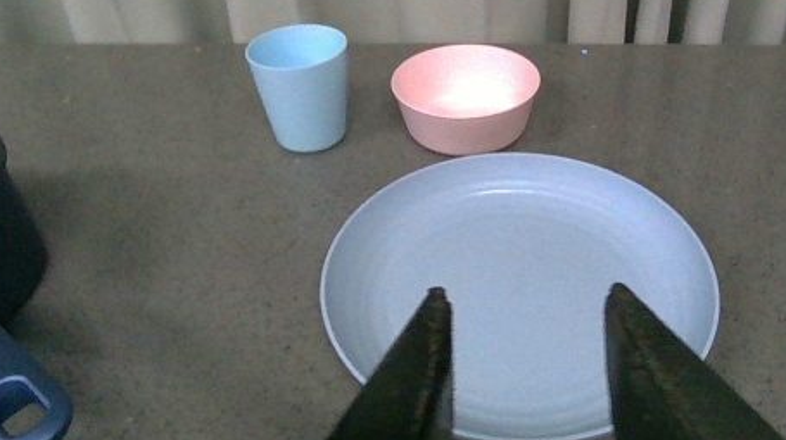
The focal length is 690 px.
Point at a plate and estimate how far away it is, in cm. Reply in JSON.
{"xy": [526, 235], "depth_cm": 44.6}
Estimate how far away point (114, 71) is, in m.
0.666
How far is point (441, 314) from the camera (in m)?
0.091
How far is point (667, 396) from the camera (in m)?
0.074
